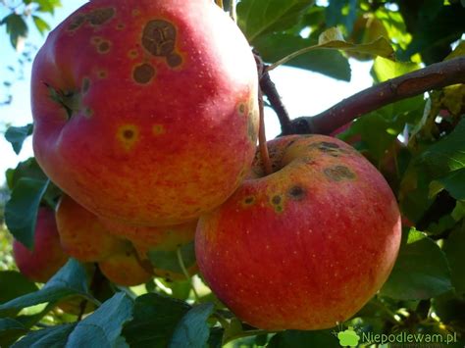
Distance of the apple at (301,237) from the lens? Answer in centimeters. Tell me briefly.

The depth is 31.8 centimeters.

Quick one: depth of point (172,267)? Answer in centimeters. Tell me briefly.

About 42.3 centimeters.

Kindly provide the distance between the apple at (301,237) and the leaf stem at (186,273). Answer in centimeters. Tell me briefly.

Best guess: 11.3 centimeters.

Which of the leaf stem at (186,273) and the apple stem at (263,137) is the camera farther from? Tell me briefly.

That would be the leaf stem.

How far is the brown branch at (275,101) from me, looking through this camera? Answer in centimeters. Tell me briefly.

It's roughly 36.8 centimeters from the lens.

Check whether the distance from the camera to the green leaf at (304,60) exceeds 80 centimeters. (yes/no)

No.

